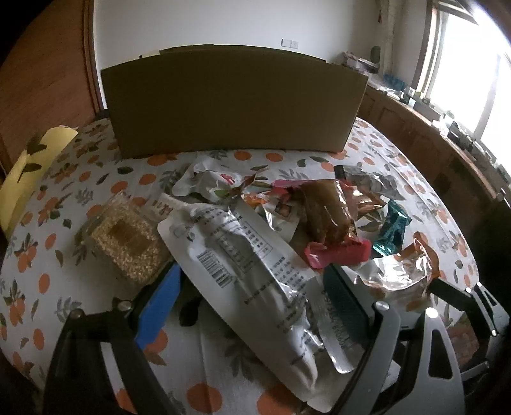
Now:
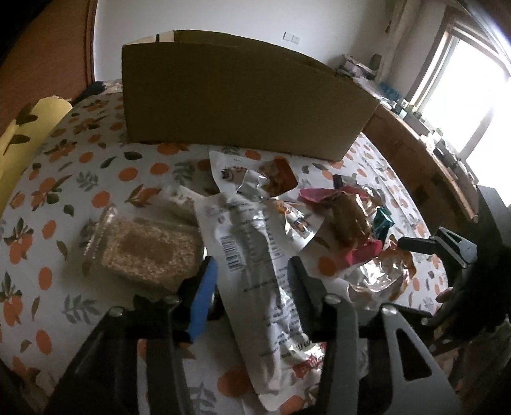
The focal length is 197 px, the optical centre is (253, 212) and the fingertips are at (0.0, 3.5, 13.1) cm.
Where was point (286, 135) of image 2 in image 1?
[276, 131]
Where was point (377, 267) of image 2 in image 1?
[398, 264]
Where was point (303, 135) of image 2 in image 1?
[293, 128]
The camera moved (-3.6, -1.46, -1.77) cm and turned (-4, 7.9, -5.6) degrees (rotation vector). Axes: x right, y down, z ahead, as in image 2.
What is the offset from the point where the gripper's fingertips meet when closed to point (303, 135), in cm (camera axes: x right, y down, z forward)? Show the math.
Match in image 1: (293, 128)
Lens distortion: small
Corrected for the turn = (293, 128) rotated by (4, -7.9, 5.6) degrees = (275, 116)
Disparity in x = 275 - 303 = -28 px
Pixels from centre = 275 - 253 = 22 px
Depth = (focal length × move right - pixels from centre × move ahead) / disparity = (197 × (-3.6) - 22 × (-1.77)) / (-28) = (-709.2 - (-38.94)) / (-28) = -670.26 / (-28) = 23.9 cm
Right of the camera ≈ 6.6 cm
Down from the camera ≈ -10.0 cm
Offset = (right, down, depth) - fingertips = (6.6, -10.0, 23.9) - (0.0, 3.5, 13.1) = (6.6, -13.5, 10.8) cm
Between the fingers? no
